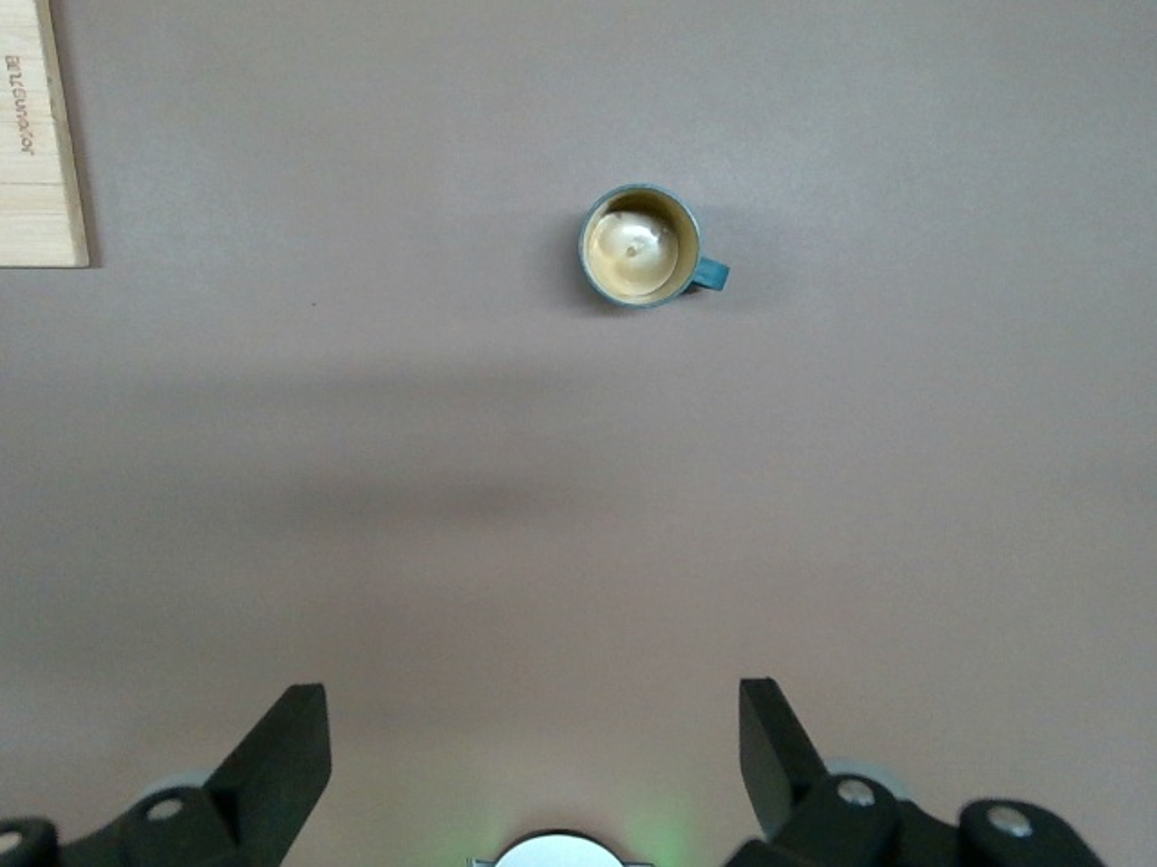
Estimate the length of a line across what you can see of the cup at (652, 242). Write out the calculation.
Real size ≈ 9.0 cm
Edge pixels: (581, 260), (698, 231)
Size in pixels = √((698 - 581)² + (260 - 231)²) = 121 px
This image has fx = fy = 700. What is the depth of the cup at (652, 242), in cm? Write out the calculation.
Depth = focal length × real size / size in pixels = 700 × 9.0 / 121 = 52.1 cm
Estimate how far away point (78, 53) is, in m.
0.540
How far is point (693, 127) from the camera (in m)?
0.540
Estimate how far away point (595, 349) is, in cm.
58.2
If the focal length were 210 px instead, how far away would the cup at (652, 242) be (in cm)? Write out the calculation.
Depth = focal length × real size / size in pixels = 210 × 9.0 / 121 = 15.6 cm
